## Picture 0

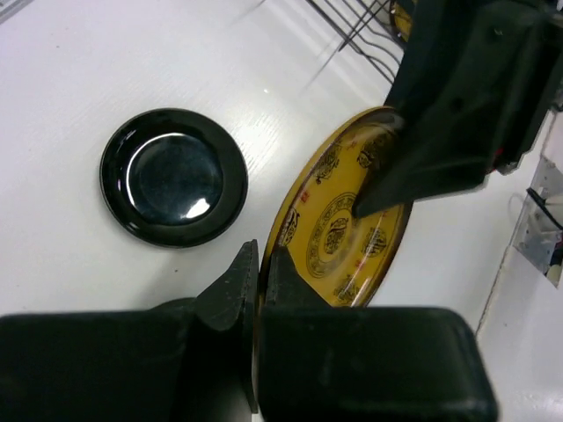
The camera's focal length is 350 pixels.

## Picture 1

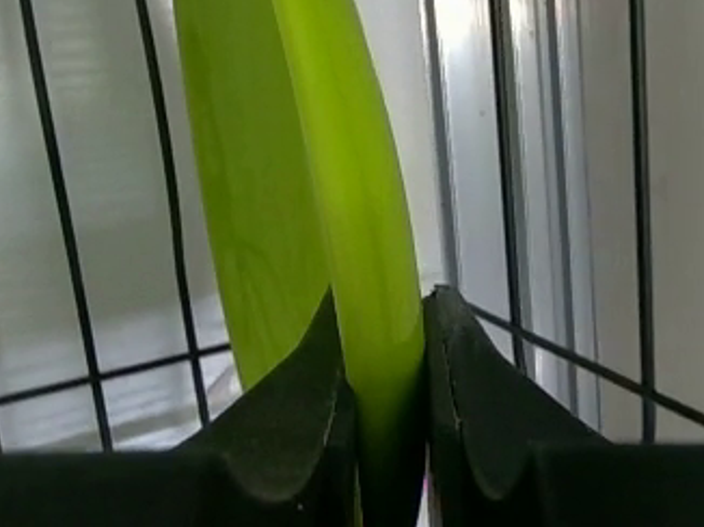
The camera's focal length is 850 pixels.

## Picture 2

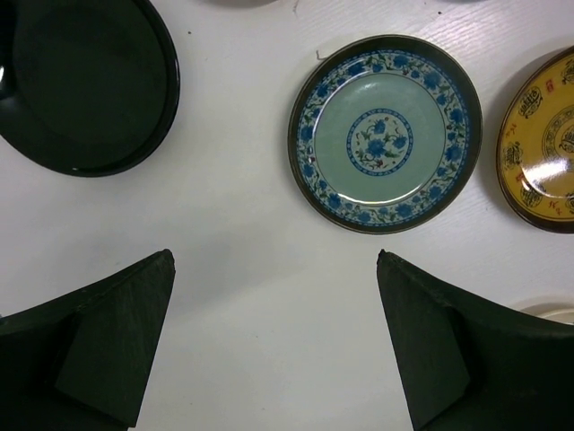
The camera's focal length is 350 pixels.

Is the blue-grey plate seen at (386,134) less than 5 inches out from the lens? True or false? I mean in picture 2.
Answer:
false
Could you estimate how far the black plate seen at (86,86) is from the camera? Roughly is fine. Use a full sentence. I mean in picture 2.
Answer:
The distance from the camera to the black plate seen at (86,86) comes out to 10 inches.
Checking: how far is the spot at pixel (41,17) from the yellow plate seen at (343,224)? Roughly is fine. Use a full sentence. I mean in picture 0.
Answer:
The distance separating the spot at pixel (41,17) and the yellow plate seen at (343,224) is roughly 15 inches.
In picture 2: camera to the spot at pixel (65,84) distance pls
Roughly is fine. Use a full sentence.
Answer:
In camera coordinates, the spot at pixel (65,84) has a depth of 10 inches.
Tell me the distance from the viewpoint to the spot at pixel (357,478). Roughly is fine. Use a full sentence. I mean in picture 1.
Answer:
Relative to the camera, the spot at pixel (357,478) sits at a depth of 4 inches.
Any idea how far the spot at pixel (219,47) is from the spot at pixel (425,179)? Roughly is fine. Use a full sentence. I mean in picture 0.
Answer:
The segment joining the spot at pixel (219,47) and the spot at pixel (425,179) has a length of 13 inches.
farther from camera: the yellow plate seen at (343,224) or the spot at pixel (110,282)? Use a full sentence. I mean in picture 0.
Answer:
Between the yellow plate seen at (343,224) and the spot at pixel (110,282), the more distant from the lens is the spot at pixel (110,282).
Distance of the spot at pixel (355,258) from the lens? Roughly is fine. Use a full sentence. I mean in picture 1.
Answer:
The depth at the spot at pixel (355,258) is 4 inches.
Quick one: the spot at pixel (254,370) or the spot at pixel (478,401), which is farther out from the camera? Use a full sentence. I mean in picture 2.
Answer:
Ranking the spot at pixel (478,401) and the spot at pixel (254,370) by depth, the farther comes out as the spot at pixel (254,370).
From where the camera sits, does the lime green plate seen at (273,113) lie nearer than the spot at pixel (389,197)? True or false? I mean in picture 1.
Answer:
false
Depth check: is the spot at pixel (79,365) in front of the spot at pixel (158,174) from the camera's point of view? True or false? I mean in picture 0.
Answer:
true
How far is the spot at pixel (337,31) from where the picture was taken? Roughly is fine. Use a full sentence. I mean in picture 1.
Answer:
The spot at pixel (337,31) appears at a camera distance of 4 inches.
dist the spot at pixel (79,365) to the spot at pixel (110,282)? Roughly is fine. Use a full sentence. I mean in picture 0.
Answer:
As the crow flies, the spot at pixel (79,365) to the spot at pixel (110,282) is 14 inches.
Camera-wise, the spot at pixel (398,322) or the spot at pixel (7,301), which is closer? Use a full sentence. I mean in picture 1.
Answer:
For the spot at pixel (398,322) versus the spot at pixel (7,301), closer to the camera is the spot at pixel (398,322).
